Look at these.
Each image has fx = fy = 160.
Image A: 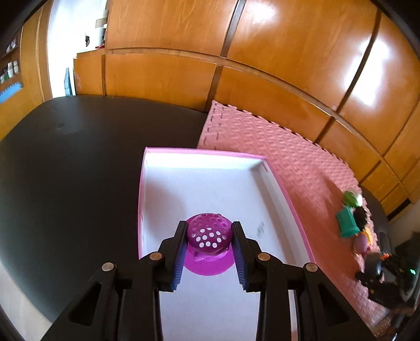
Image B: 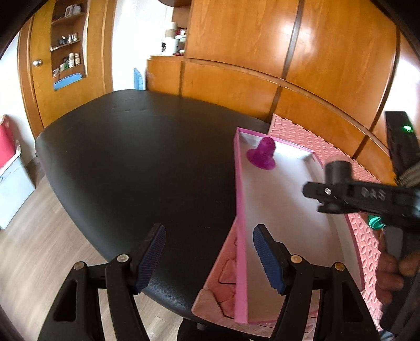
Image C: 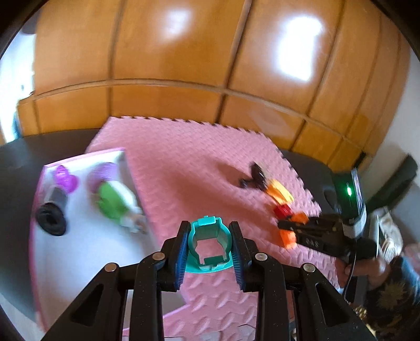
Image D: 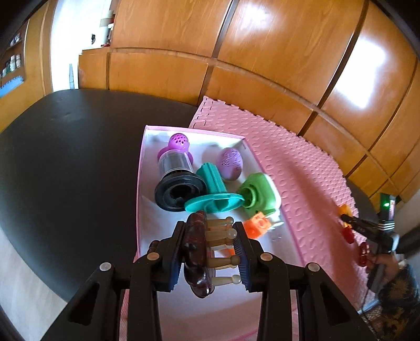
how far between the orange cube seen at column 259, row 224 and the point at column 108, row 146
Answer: 30.4 centimeters
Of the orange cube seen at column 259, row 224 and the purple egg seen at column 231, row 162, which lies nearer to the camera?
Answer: the orange cube
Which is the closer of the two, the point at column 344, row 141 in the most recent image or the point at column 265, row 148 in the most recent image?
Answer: the point at column 265, row 148 in the most recent image
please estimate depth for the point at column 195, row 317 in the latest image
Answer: 12.2 centimeters
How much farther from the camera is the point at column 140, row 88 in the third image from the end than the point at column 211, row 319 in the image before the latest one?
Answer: 54.6 centimeters
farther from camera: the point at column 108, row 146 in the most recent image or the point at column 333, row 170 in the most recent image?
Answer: the point at column 333, row 170 in the most recent image
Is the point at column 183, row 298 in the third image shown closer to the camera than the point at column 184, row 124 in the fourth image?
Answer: yes
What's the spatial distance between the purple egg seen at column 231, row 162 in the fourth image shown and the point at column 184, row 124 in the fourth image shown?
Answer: 19.8 centimeters
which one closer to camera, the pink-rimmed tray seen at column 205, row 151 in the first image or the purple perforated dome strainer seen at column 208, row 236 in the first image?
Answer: the purple perforated dome strainer
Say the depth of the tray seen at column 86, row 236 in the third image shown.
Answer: 17.3 centimeters
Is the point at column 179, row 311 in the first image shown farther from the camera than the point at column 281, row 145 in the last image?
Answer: no
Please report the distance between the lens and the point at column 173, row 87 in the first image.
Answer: 41.0 centimeters
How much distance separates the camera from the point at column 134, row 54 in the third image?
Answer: 32.4 centimeters
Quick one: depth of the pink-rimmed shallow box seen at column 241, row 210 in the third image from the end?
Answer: 16.9 centimeters
